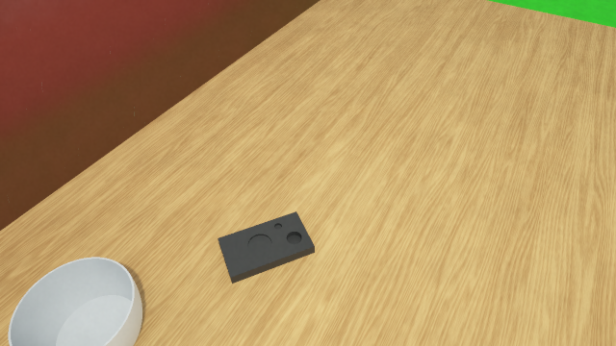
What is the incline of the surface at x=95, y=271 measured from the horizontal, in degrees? 83
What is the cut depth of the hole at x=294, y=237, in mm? 10
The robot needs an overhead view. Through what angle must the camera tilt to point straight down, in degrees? 43
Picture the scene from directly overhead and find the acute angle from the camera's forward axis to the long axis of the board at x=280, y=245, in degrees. 66
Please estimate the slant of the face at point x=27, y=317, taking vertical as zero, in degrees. 5
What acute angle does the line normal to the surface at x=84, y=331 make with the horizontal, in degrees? 90
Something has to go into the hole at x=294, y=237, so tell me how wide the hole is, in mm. 23
